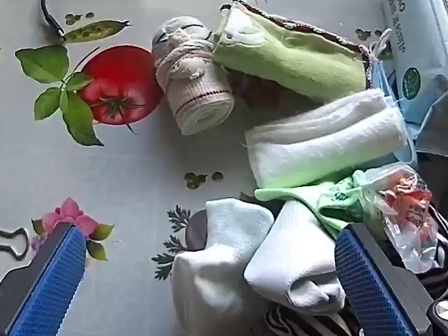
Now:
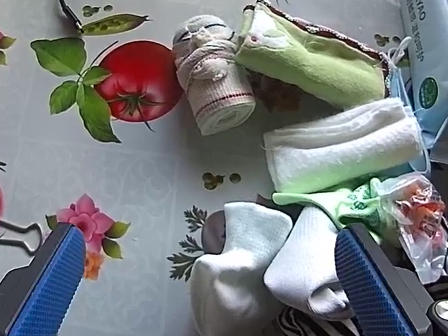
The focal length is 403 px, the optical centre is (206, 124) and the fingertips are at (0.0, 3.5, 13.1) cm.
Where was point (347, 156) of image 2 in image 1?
[328, 149]
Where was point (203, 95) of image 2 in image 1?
[181, 94]
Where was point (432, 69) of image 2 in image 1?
[414, 59]
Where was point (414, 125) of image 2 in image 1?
[396, 114]
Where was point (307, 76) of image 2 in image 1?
[285, 71]
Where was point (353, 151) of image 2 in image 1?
[335, 144]
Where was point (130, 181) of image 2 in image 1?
[112, 183]
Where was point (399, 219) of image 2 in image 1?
[383, 210]
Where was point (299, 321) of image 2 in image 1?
[286, 319]
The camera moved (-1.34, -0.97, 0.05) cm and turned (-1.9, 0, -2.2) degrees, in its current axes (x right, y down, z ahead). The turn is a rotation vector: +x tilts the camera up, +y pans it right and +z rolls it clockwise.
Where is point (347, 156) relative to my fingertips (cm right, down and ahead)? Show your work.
In image 1: (328, 149)
Lens distortion: too large to triangulate
Depth by eye ≈ 24.4 cm
Right of the camera ≈ 8.9 cm
Down from the camera ≈ 2.1 cm
Offset = (right, down, depth) − fingertips = (8.9, 2.1, 24.4) − (0.0, 3.5, 13.1) = (8.9, -1.4, 11.3) cm
Would closing now pinch that exact spot? no
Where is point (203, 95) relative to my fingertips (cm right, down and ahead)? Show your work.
In image 1: (181, 94)
Lens distortion: small
With the camera's turn undone = (181, 94) rotated by (1.9, 0, 2.2) degrees = (182, 80)
Shift in x = 182 − 203 = -21 px
Pixels from centre = 182 − 206 = -24 px
Depth = (focal length × move right − pixels from centre × move ahead) / shift = (403 × (-1.34) − (-24) × 0.05) / (-21) = (-540.02 − (-1.2)) / (-21) = -538.82 / (-21) = 25.7 cm
Right of the camera = (x − centre x) × depth / focal length = (203 − 206) × 25.7 / 403 = -0.2 cm
Down from the camera = (y − centre y) × depth / focal length = (95 − 124) × 25.7 / 403 = -1.8 cm
Offset = (right, down, depth) − fingertips = (-0.2, -1.8, 25.7) − (0.0, 3.5, 13.1) = (-0.2, -5.3, 12.6) cm
Would closing now pinch that exact spot? no
